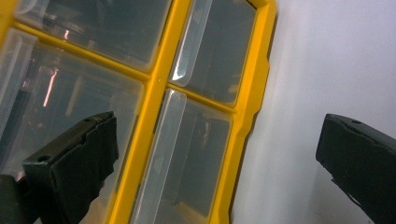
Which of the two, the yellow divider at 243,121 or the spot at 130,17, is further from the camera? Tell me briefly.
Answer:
The yellow divider at 243,121, it's more distant.
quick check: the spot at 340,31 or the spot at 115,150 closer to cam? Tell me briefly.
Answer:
Closer: the spot at 115,150
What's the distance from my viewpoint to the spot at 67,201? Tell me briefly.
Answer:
I'd say 0.060 m.
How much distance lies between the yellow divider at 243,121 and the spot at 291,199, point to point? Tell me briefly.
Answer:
Roughly 0.078 m.
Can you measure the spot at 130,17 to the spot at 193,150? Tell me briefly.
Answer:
Close to 0.118 m.
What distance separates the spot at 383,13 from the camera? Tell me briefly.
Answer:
0.149 m, roughly.
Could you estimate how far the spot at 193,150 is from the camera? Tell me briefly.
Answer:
I'd estimate 0.183 m.
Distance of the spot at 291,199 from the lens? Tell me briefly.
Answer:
Looks like 0.165 m.
